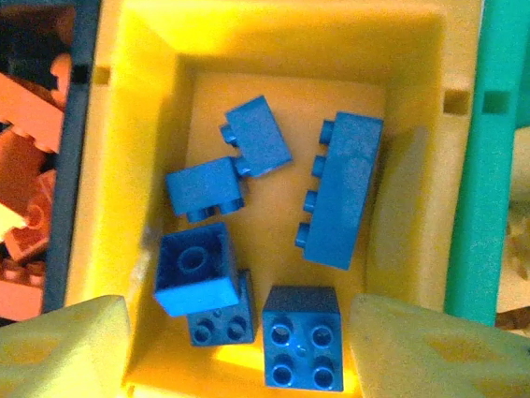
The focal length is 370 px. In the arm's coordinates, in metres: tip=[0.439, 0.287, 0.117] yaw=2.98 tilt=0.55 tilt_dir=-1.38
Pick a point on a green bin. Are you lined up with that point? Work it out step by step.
Green bin: at (483, 136)
Spot straight below the gripper: (275, 254)
Gap right in the image ≈ 0.066 m
Gap up in the image ≈ 0.045 m
Image right, in the arm's axes = (cos(yaw), sin(yaw)) = (cos(2.98), sin(2.98)) = (-0.987, 0.161)
Image up, in the arm's axes = (-sin(yaw), cos(yaw)) = (-0.161, -0.987)
Move = gap right * image right + gap up * image up = 0.066 * (-0.987, 0.161) + 0.045 * (-0.161, -0.987) = (-0.072, -0.034) m
New position = tip + move = (0.439, 0.287) + (-0.072, -0.034) = (0.367, 0.253) m
Distance to move = sqrt((-0.072)^2 + (-0.034)^2) = 0.080 m
Lined up (within 0.02 m)? 0.080 >= 0.02, so no
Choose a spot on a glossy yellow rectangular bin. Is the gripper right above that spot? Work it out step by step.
Glossy yellow rectangular bin: at (287, 14)
Spot straight below the gripper: (275, 254)
Gap right in the image ≈ 0.012 m
Gap up in the image ≈ 0.087 m
Image right, in the arm's axes = (cos(yaw), sin(yaw)) = (cos(2.98), sin(2.98)) = (-0.987, 0.161)
Image up, in the arm's axes = (-sin(yaw), cos(yaw)) = (-0.161, -0.987)
Move = gap right * image right + gap up * image up = 0.012 * (-0.987, 0.161) + 0.087 * (-0.161, -0.987) = (-0.026, -0.084) m
New position = tip + move = (0.439, 0.287) + (-0.026, -0.084) = (0.413, 0.203) m
Distance to move = sqrt((-0.026)^2 + (-0.084)^2) = 0.088 m
Lined up (within 0.02 m)? 0.088 >= 0.02, so no
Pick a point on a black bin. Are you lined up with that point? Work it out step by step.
Black bin: at (78, 135)
Spot straight below the gripper: (275, 254)
Gap right in the image ≈ -0.060 m
Gap up in the image ≈ 0.051 m
Image right, in the arm's axes = (cos(yaw), sin(yaw)) = (cos(2.98), sin(2.98)) = (-0.987, 0.161)
Image up, in the arm's axes = (-sin(yaw), cos(yaw)) = (-0.161, -0.987)
Move = gap right * image right + gap up * image up = -0.060 * (-0.987, 0.161) + 0.051 * (-0.161, -0.987) = (0.051, -0.060) m
New position = tip + move = (0.439, 0.287) + (0.051, -0.060) = (0.490, 0.227) m
Distance to move = sqrt(0.051^2 + (-0.060)^2) = 0.079 m
Lined up (within 0.02 m)? 0.079 >= 0.02, so no
